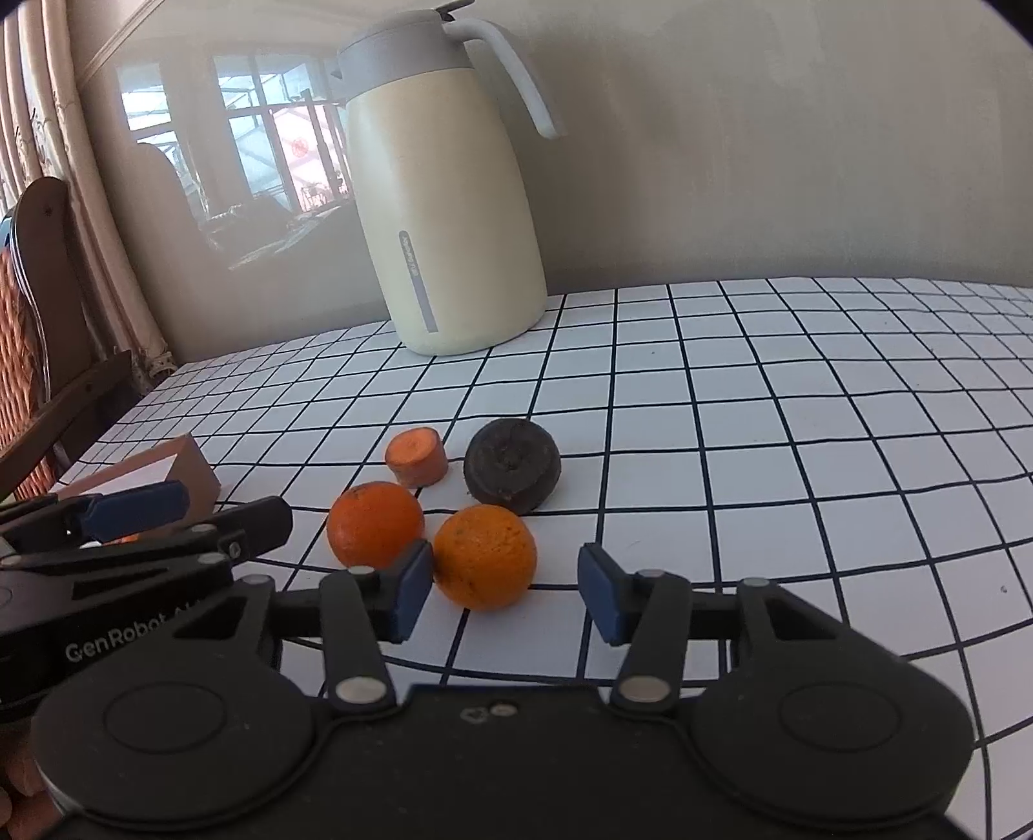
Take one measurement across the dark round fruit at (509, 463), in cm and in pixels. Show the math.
True span ≈ 4.2 cm
Opposite edges: (467, 449), (558, 479)
Span in the image = √((558 − 467)² + (479 − 449)²) = 96 px
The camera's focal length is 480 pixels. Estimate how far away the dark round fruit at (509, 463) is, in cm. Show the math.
Depth = focal length × true span / span in the image = 480 × 4.2 / 96 = 21.0 cm
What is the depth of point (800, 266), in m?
0.376
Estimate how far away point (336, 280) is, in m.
0.504
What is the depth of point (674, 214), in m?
0.385
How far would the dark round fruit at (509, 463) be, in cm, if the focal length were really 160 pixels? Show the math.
Depth = focal length × true span / span in the image = 160 × 4.2 / 96 = 7.0 cm
